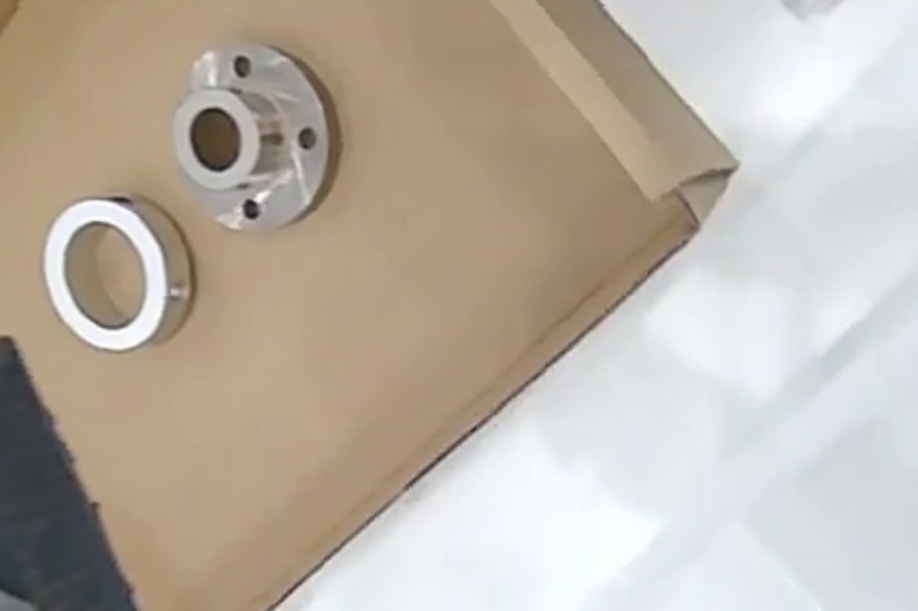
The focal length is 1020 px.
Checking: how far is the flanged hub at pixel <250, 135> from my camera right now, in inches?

11.4 inches

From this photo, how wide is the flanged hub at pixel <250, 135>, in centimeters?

4.8 centimeters

